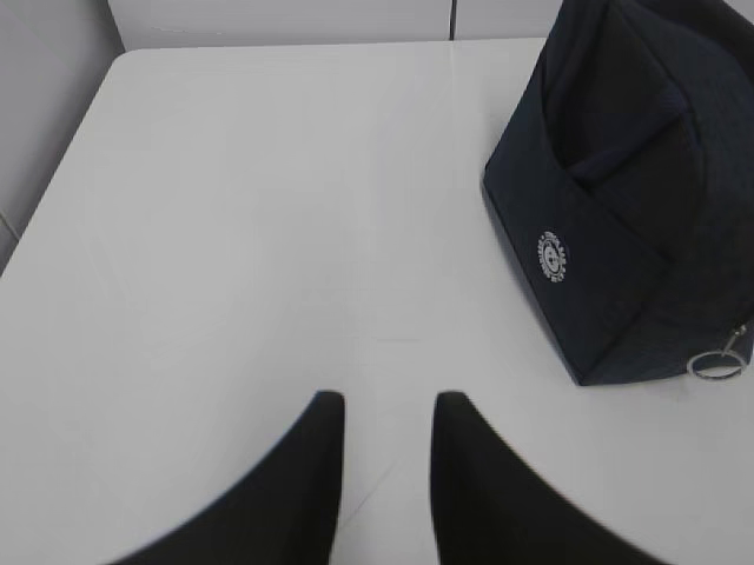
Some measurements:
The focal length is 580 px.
To push the small white logo @ (554, 261) off the nearer of the photo's left and right edges, which side of it do I poke, right or left?
Left

Would shifting the gripper slightly leftward, as seen by the camera, bring it nearer to the small white logo @ (554, 261)?
No

To set a cup down right next to the bag @ (619, 175), which side of the image should it go on, left or right?
Right

In photo terms, if a rope tied to the bag @ (619, 175) is pulled leftwards, does the bag @ (619, 175) move toward the centre or away from the centre?
Toward the centre

